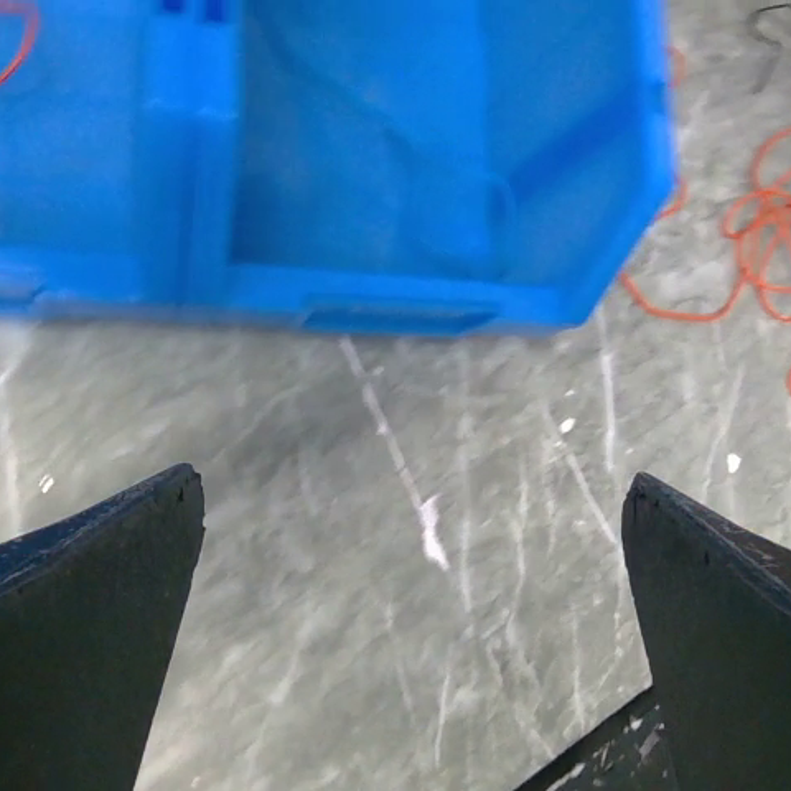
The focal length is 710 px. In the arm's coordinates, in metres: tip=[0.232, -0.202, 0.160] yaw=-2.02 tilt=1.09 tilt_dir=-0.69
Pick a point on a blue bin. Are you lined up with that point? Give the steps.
Blue bin: at (348, 165)
Spot straight below the gripper: (272, 494)
Gap right in the picture ≈ 0.025 m
Gap up in the picture ≈ 0.142 m
Picture right, in the arm's axes = (cos(yaw), sin(yaw)) = (cos(-2.02), sin(-2.02)) = (-0.434, -0.901)
Picture up, in the arm's axes = (-sin(yaw), cos(yaw)) = (0.901, -0.434)
Move = gap right · picture right + gap up · picture up = 0.025 · (-0.434, -0.901) + 0.142 · (0.901, -0.434) = (0.117, -0.084) m
Target = tip + move = (0.232, -0.202) + (0.117, -0.084) = (0.349, -0.286) m
Distance to move = √(0.117² + (-0.084)²) = 0.144 m
Lined up (within 0.02 m)? 0.144 ≥ 0.02, so no
